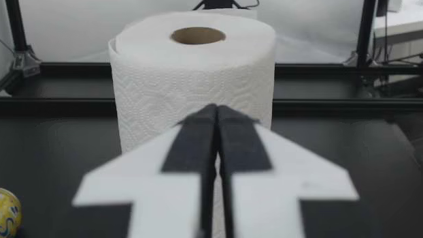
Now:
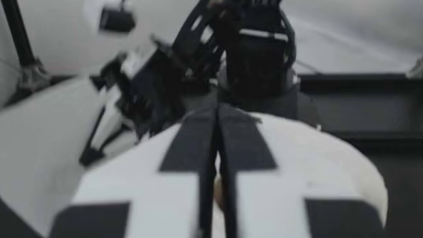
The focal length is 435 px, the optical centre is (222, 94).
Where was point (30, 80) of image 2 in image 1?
[23, 64]
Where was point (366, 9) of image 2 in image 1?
[306, 13]
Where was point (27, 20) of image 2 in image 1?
[24, 14]
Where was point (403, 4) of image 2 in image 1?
[335, 10]
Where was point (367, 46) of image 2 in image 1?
[309, 45]
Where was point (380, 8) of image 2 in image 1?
[317, 13]
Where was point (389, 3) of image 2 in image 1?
[324, 9]
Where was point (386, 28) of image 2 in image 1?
[323, 30]
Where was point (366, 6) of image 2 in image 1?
[305, 11]
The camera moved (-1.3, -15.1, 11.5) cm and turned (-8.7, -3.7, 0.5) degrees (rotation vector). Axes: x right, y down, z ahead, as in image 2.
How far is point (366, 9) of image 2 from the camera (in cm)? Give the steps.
Match in image 1: (306, 13)
Lens distortion: small
With the camera's turn undone = (306, 13) rotated by (8.7, 3.7, -0.5) degrees = (339, -61)
Disparity in y = -61 - 9 = -70 px
Pixels from centre = -61 - 94 = -155 px
Depth = (focal length · move down - pixels from centre · move ahead) / disparity = (435 · (-15.1) - (-155) · 11.5) / (-70) = (-6568.5 - (-1782.5)) / (-70) = -4786 / (-70) = 68.4 cm
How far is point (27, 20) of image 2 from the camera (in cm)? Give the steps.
Match in image 1: (24, 14)
Lens distortion: small
With the camera's turn undone = (24, 14) rotated by (8.7, 3.7, -0.5) degrees = (49, -52)
Disparity in y = -52 - 20 = -72 px
Pixels from centre = -52 - 94 = -146 px
Depth = (focal length · move down - pixels from centre · move ahead) / disparity = (435 · (-15.1) - (-146) · 11.5) / (-72) = (-6568.5 - (-1679)) / (-72) = -4889.5 / (-72) = 67.9 cm
